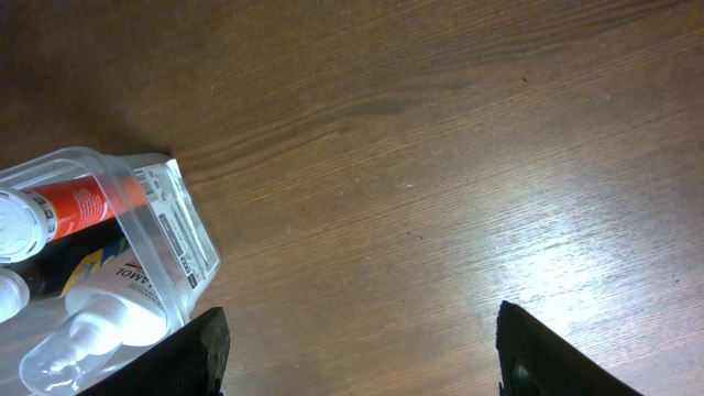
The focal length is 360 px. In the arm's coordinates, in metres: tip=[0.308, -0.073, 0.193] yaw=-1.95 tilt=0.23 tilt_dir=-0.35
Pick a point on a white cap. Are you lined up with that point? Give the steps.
White cap: at (23, 218)
Going straight down, the gripper lands at: (351, 189)
Offset right in the picture ≈ -0.144 m
Offset up in the picture ≈ 0.011 m, ignoring height (the point only appears below the landing spot because of the viewpoint)
Picture right, in the arm's axes = (cos(yaw), sin(yaw)) = (cos(-1.95), sin(-1.95)) = (-0.370, -0.929)
Picture up, in the arm's axes = (-sin(yaw), cos(yaw)) = (0.929, -0.370)
Move = offset right * picture right + offset up * picture up = -0.144 * (-0.370, -0.929) + 0.011 * (0.929, -0.370) = (0.063, 0.130) m
New position = tip + move = (0.308, -0.073) + (0.063, 0.130) = (0.371, 0.057) m
Distance to move = sqrt(0.063^2 + 0.130^2) = 0.144 m
Lined up (within 0.02 m)? 0.144 >= 0.02, so no
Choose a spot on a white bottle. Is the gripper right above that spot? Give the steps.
White bottle: at (113, 304)
Going straight down, the gripper lands at: (351, 189)
Offset right in the picture ≈ -0.140 m
Offset up in the picture ≈ -0.052 m
Picture right, in the arm's axes = (cos(yaw), sin(yaw)) = (cos(-1.95), sin(-1.95)) = (-0.370, -0.929)
Picture up, in the arm's axes = (-sin(yaw), cos(yaw)) = (0.929, -0.370)
Move = offset right * picture right + offset up * picture up = -0.140 * (-0.370, -0.929) + (-0.052) * (0.929, -0.370) = (0.003, 0.149) m
New position = tip + move = (0.308, -0.073) + (0.003, 0.149) = (0.311, 0.076) m
Distance to move = sqrt(0.003^2 + 0.149^2) = 0.149 m
Lined up (within 0.02 m)? 0.149 >= 0.02, so no
